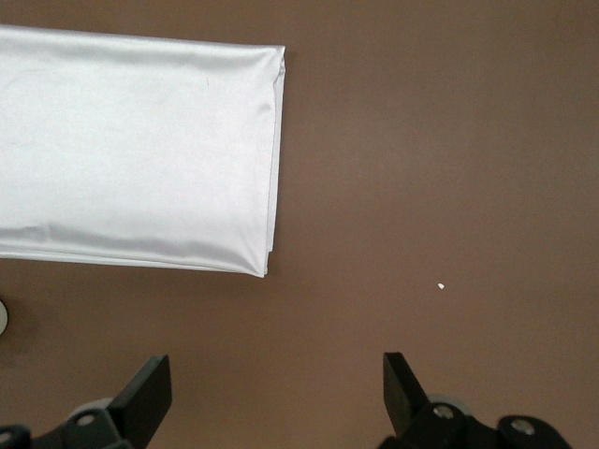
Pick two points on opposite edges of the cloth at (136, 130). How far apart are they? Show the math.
Physical span ≈ 34.9 cm
Edges: (127, 264), (143, 38)
Span in the image = sqrt((143 - 127)^2 + (264 - 38)^2) = 227 px
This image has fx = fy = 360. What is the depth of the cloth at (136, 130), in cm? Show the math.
Distance = focal length * physical span / span in the image = 360 * 34.9 / 227 = 55.3 cm
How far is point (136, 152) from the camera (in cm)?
56.1
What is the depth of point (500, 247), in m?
0.586
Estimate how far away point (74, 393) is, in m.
0.612
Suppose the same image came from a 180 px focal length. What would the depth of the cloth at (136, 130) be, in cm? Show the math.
Distance = focal length * physical span / span in the image = 180 * 34.9 / 227 = 27.7 cm
